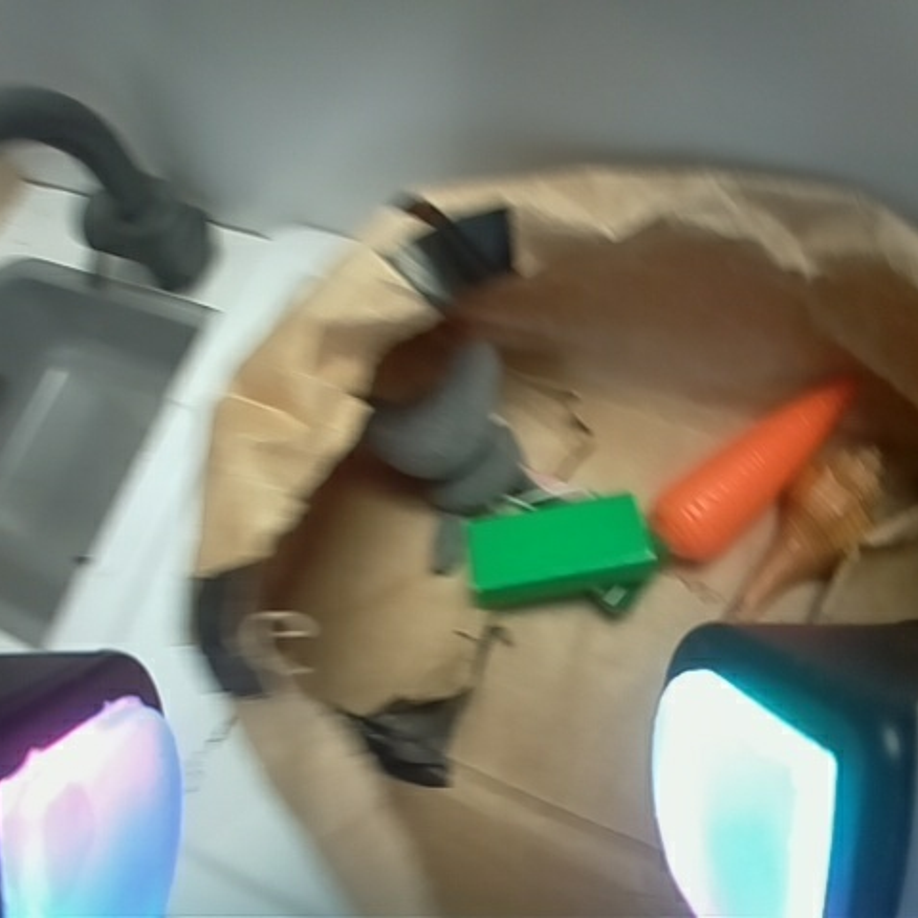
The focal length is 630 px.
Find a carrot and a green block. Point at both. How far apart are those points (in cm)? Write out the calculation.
Carrot: at (723, 496), depth: about 21.3 cm
Green block: at (549, 553), depth: about 21.3 cm
Gap across the image: about 6.4 cm
Depth gap = 21.3 - 21.3 = 0.0 cm
Distance = sqrt(gap across the image^2 + depth gap^2) = sqrt(6.4^2 + 0.0^2) = 6.4 cm
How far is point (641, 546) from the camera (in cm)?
20.6
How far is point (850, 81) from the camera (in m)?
0.153
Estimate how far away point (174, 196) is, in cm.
30.7
